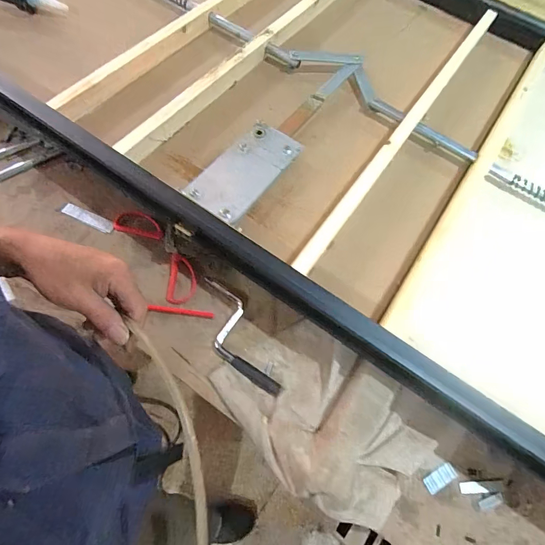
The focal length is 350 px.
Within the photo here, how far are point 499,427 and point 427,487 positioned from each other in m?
0.162

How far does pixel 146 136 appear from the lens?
62.4 centimetres

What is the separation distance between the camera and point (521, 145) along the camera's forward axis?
2.457ft

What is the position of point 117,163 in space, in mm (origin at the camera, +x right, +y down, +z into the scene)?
(-251, -177, 572)

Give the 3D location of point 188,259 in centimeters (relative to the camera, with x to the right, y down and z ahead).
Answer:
(-15.8, -2.5, 66.3)

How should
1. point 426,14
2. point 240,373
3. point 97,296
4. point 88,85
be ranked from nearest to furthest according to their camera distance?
point 97,296 → point 240,373 → point 88,85 → point 426,14

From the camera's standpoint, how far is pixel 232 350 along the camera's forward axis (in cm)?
59.2

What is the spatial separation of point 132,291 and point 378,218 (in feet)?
1.500

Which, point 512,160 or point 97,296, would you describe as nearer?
point 97,296

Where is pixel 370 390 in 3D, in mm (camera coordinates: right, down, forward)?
(142, 171, 513)

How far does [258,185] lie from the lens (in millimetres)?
602

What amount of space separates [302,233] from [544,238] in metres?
0.450

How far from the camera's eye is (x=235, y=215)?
0.579 meters

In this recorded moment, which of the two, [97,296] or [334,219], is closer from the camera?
[97,296]

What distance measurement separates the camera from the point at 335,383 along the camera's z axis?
544mm

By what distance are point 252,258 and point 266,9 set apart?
781mm

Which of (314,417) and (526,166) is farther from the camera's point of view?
(526,166)

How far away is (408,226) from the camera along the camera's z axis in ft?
2.093

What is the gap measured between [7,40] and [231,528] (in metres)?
1.492

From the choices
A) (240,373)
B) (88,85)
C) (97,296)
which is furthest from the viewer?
(88,85)

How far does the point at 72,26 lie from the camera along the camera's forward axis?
817 mm

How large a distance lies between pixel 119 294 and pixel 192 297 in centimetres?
27.3

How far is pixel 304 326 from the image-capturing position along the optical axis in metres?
0.614
